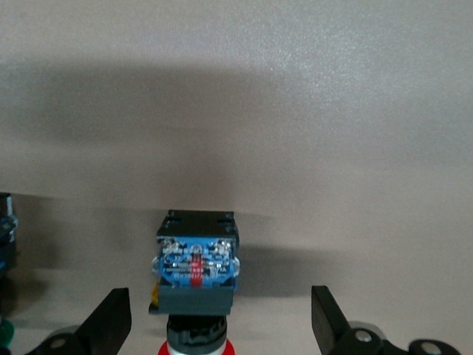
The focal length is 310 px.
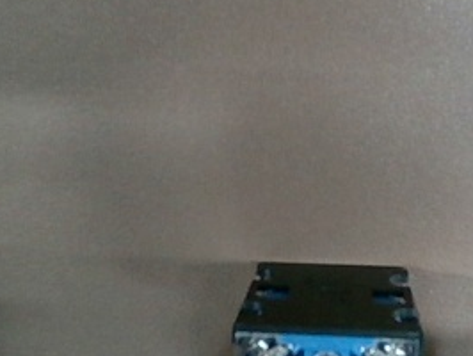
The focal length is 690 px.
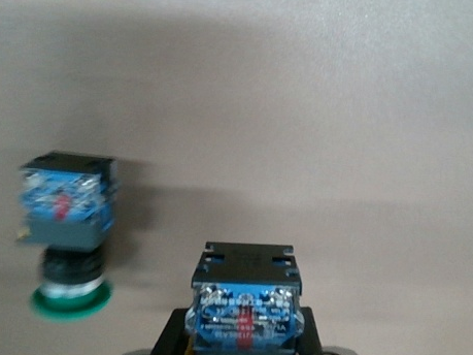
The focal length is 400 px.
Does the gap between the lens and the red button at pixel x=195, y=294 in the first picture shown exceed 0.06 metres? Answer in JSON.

{"estimate": true}

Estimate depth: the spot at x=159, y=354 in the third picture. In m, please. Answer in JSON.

{"estimate_m": 0.125}

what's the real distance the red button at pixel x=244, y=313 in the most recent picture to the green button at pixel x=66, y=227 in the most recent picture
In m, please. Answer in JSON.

{"estimate_m": 0.109}

